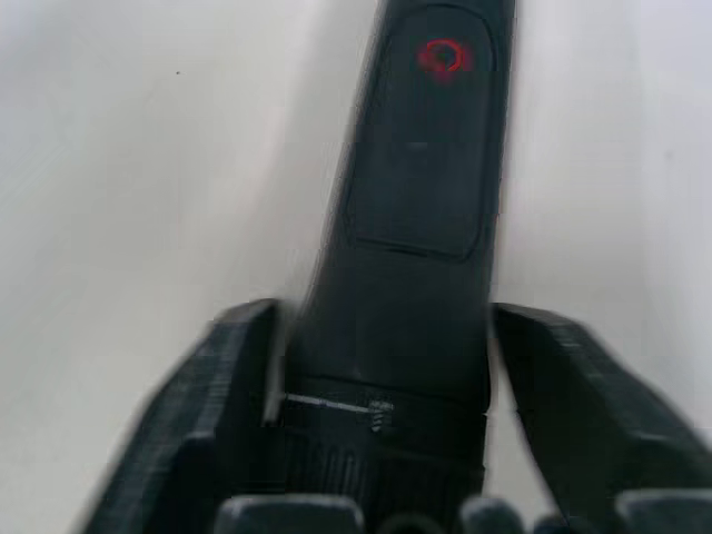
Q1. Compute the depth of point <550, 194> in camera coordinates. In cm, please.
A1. 10.7 cm.

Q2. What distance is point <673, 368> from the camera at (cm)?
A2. 9.5 cm.

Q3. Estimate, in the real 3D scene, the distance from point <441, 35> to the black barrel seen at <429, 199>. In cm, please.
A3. 4.1 cm.

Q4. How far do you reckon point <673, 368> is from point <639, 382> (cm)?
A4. 4.1 cm.

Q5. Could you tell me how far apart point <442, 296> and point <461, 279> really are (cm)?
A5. 0.5 cm.

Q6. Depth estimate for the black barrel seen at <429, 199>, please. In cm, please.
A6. 8.8 cm.

